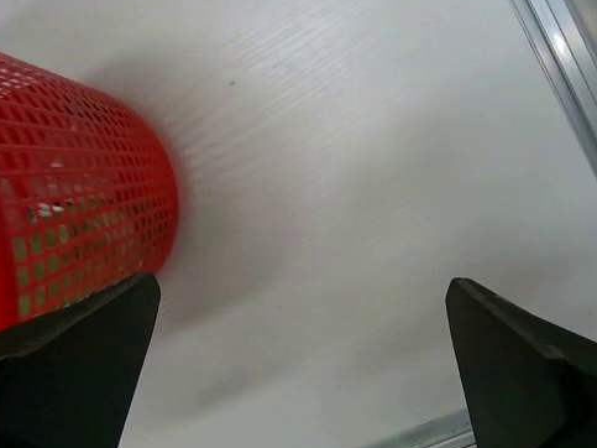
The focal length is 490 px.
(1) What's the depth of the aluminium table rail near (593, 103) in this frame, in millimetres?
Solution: 329 millimetres
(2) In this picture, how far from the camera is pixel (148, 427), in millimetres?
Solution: 424 millimetres
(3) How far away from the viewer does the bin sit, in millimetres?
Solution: 223 millimetres
